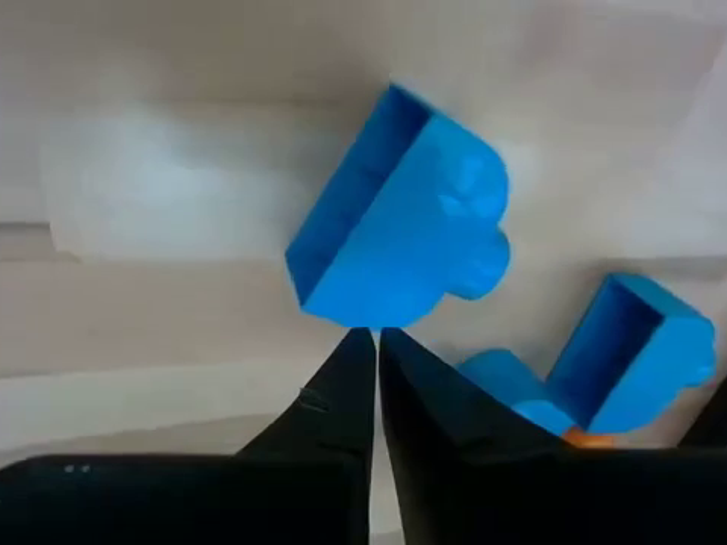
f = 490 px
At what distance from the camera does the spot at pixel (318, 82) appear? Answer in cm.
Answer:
approx. 13.8 cm
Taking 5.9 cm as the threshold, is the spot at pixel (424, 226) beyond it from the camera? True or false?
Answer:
true
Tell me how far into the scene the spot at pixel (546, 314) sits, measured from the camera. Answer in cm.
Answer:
approx. 21.6 cm
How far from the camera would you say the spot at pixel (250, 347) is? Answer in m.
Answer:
approx. 0.180 m
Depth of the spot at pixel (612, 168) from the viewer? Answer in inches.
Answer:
approx. 7.2 in
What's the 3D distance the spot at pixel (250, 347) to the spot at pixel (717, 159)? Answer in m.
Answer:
approx. 0.194 m
